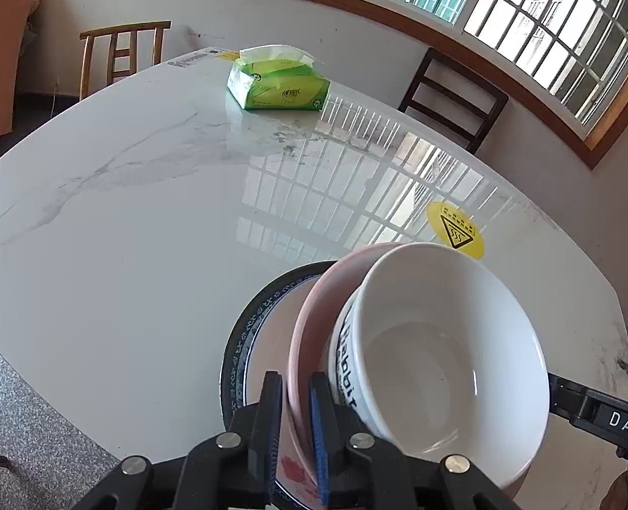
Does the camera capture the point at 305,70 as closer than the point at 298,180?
No

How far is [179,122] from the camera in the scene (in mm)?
352

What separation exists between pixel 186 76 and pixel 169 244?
1.289 feet

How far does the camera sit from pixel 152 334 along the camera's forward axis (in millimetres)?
189

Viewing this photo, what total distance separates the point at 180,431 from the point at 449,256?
186 mm

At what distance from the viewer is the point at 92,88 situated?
3.810ft

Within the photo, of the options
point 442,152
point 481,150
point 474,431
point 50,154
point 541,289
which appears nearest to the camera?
point 474,431

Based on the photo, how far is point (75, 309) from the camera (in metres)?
0.178

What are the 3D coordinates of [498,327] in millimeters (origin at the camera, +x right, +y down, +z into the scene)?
(100, 36, 142)

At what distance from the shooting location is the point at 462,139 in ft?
3.453

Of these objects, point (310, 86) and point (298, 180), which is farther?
point (310, 86)

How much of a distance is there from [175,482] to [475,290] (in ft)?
0.514

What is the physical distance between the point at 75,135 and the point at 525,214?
774mm

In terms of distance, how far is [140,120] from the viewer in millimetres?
338

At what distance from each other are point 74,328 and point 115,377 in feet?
0.172

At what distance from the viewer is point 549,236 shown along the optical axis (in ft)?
1.701

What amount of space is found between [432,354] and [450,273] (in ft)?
0.148

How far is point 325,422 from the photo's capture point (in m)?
0.081

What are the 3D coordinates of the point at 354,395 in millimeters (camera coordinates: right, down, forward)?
(14, 45, 92)

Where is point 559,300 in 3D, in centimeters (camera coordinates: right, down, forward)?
(40.9, 5.6, 38.8)

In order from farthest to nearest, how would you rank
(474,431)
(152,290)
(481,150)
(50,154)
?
(481,150), (50,154), (152,290), (474,431)

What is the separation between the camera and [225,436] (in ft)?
0.238

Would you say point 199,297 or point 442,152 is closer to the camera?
point 199,297
